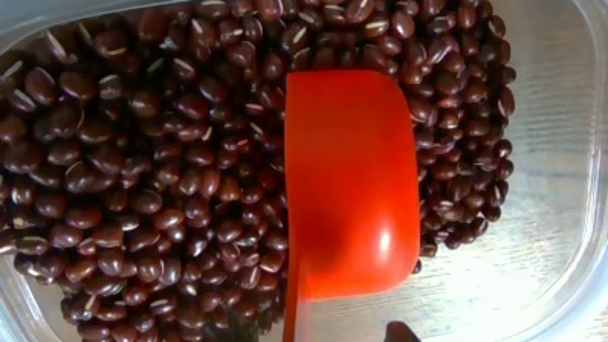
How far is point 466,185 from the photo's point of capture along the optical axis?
14.9 cm

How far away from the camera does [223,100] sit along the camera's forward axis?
117 millimetres

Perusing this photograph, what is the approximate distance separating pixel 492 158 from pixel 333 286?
71 mm

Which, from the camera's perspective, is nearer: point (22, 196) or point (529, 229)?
point (22, 196)

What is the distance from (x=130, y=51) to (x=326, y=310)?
5.74 inches

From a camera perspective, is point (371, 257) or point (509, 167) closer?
point (371, 257)

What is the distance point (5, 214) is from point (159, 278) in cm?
3.8

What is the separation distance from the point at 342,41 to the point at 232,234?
56 millimetres

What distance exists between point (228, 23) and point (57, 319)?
0.282ft

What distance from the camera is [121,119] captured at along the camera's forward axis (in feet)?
0.370

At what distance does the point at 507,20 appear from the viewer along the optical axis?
0.548 ft

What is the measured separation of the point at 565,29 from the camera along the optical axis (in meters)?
0.169

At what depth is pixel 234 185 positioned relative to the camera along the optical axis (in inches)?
4.88

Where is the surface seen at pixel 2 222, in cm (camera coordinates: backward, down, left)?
(-11.3, 1.1, 6.7)

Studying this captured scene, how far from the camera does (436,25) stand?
0.131m

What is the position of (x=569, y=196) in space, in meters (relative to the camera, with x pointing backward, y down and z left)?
(-0.198, 0.010, -0.109)

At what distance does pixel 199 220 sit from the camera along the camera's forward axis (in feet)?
0.409

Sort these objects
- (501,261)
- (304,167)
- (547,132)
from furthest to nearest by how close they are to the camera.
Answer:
(501,261), (547,132), (304,167)

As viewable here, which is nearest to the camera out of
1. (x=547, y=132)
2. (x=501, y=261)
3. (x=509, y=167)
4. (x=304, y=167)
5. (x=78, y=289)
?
(x=304, y=167)

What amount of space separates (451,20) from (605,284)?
80mm

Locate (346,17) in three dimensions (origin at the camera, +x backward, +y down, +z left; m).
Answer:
(-0.122, -0.038, -0.011)

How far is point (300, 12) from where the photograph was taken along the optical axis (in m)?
0.122

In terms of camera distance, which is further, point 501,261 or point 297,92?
point 501,261
